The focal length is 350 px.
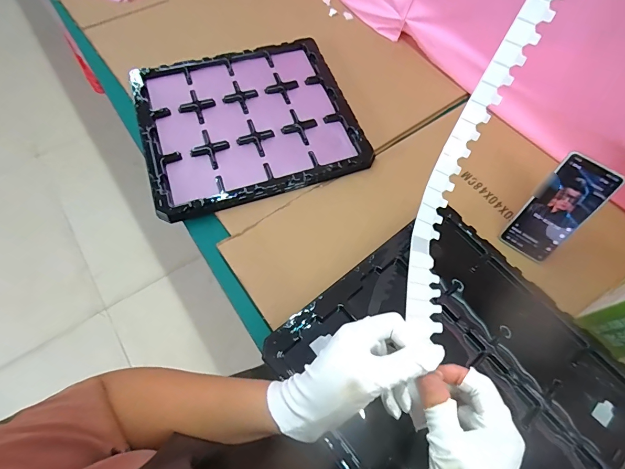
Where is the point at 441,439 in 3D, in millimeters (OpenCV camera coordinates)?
(97, 153, 259)

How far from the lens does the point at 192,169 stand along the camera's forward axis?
614 millimetres

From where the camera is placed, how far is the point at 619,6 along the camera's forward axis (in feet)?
1.661

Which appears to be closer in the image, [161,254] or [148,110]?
[148,110]

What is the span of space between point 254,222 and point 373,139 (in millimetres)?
273

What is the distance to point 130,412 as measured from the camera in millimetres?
332

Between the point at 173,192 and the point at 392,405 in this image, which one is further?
the point at 173,192

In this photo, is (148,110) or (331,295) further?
(148,110)

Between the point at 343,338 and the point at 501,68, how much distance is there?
0.309 meters

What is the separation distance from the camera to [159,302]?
1273 millimetres

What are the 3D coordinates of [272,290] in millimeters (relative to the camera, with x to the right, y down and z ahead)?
(-60, 87, 546)

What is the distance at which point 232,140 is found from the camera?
640 mm

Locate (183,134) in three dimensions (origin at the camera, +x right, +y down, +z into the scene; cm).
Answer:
(-23.1, -17.9, 64.6)

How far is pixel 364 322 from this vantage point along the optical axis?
311 millimetres

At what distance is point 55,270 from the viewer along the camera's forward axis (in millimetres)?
1456

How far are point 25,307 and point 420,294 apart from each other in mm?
1708

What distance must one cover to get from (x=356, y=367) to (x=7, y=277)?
1.679m

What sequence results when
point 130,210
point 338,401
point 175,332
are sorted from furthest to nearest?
point 130,210, point 175,332, point 338,401

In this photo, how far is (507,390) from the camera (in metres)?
0.424

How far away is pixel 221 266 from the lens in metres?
0.552

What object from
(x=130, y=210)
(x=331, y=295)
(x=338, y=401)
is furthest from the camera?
(x=130, y=210)

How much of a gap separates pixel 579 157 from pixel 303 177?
40.7 centimetres

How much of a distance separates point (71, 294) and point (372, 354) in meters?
1.574
